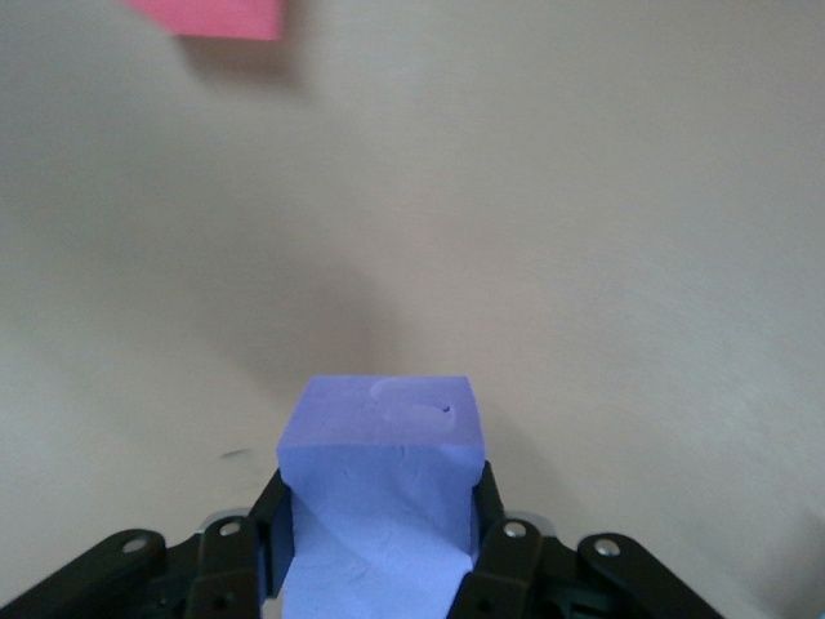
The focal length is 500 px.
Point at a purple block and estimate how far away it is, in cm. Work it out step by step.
Position in the image: (382, 451)
Opposite edges: (293, 497), (471, 497)
Size in pixels = 471 - 293 = 178 px
Real size ≈ 4.9 cm
Depth = focal length * real size / size in pixels = 500 * 4.9 / 178 = 13.8 cm
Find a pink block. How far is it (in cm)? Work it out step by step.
Position in the image: (236, 26)
Opposite edges: (152, 19), (281, 19)
Size in pixels = 281 - 152 = 129 px
Real size ≈ 6.0 cm
Depth = focal length * real size / size in pixels = 500 * 6.0 / 129 = 23.3 cm
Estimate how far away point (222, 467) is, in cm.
29.5
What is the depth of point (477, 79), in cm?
24.7
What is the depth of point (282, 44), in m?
0.256
